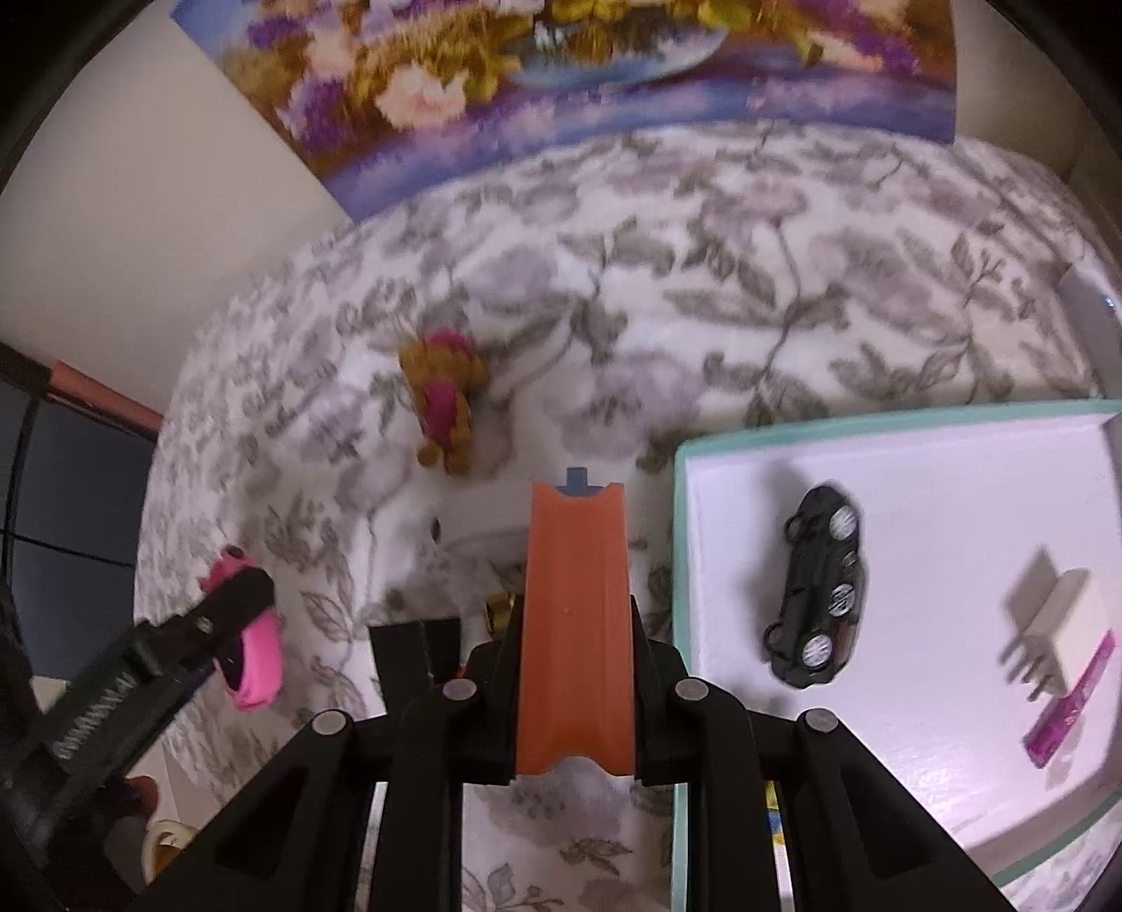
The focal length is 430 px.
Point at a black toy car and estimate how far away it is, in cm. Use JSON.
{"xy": [808, 644], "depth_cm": 12.0}
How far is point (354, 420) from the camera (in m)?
0.270
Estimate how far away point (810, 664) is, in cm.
11.8
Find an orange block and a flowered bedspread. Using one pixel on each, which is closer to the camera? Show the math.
Orange block: at (578, 663), depth ≈ 8.3 cm
Flowered bedspread: at (652, 290), depth ≈ 21.1 cm
Depths: 8.3 < 21.1
Closer: orange block
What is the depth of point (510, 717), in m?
0.073
